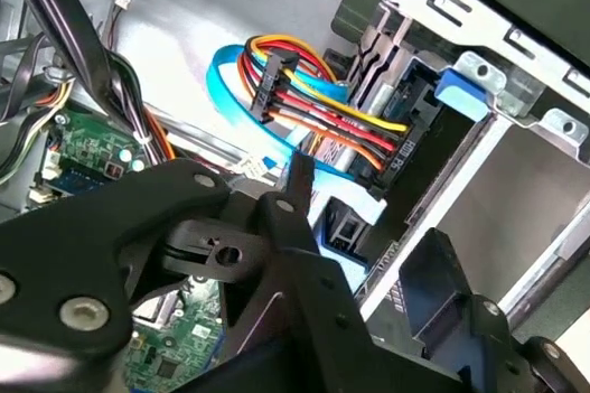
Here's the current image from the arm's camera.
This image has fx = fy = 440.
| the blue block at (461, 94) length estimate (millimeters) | 18 |
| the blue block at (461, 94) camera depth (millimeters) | 134 |
